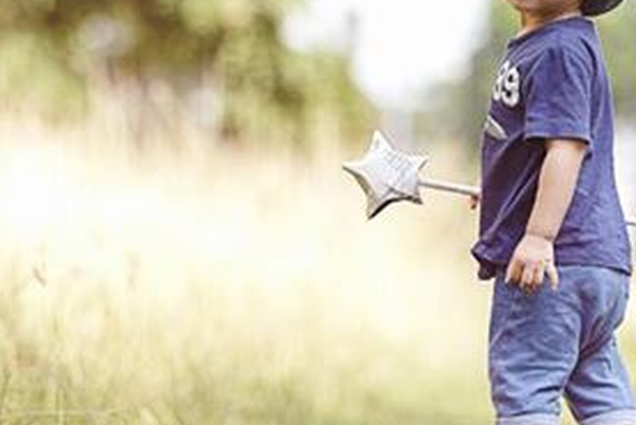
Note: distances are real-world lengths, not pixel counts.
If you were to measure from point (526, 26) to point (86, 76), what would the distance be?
14.0 meters

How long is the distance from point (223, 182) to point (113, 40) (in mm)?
9704

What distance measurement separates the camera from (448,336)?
1169 centimetres

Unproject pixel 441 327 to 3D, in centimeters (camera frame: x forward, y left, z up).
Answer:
(1169, -73, -68)

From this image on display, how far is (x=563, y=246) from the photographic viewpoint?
13.9 feet

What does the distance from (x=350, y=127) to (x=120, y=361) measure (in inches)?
506

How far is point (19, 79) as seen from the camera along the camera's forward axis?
1736cm

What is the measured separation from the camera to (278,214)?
10053 mm

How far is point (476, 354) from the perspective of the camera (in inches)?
470

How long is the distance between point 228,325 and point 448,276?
5466 millimetres

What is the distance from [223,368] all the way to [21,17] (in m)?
11.3

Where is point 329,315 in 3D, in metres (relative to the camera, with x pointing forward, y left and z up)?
(9.16, -0.05, -0.48)

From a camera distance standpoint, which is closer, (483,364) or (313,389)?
(313,389)

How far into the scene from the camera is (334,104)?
19.5 meters

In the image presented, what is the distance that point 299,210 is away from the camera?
10243mm

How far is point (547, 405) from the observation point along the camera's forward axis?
4157 millimetres

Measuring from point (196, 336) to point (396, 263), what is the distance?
412cm

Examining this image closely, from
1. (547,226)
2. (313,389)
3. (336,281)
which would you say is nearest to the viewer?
(547,226)

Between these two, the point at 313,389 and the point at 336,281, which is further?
the point at 336,281

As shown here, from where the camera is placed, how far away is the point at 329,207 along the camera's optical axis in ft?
34.6

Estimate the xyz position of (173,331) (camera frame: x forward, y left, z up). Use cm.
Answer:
(728, 53, -44)

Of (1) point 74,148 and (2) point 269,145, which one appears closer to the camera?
(1) point 74,148

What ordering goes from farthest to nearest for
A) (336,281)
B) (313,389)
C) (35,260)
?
(336,281), (313,389), (35,260)
